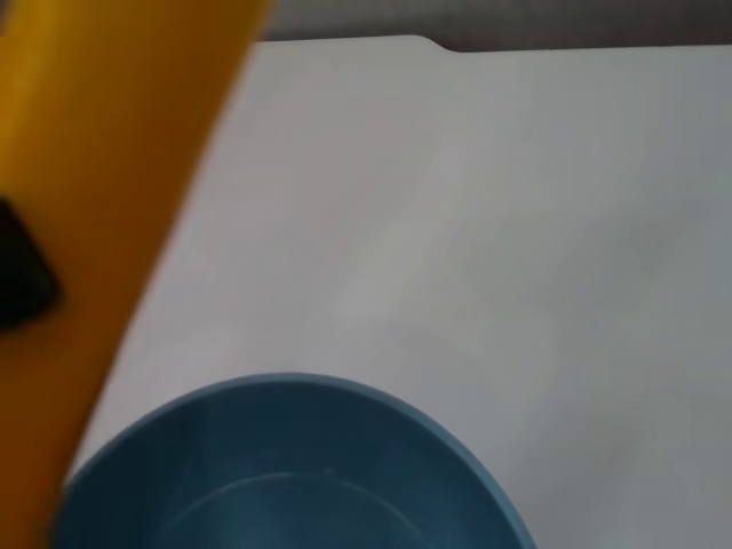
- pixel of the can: not in the image
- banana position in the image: no banana in this image
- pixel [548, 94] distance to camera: 47 centimetres
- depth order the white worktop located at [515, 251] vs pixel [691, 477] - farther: the white worktop located at [515, 251]
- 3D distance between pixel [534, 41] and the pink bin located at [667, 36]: pink bin not visible
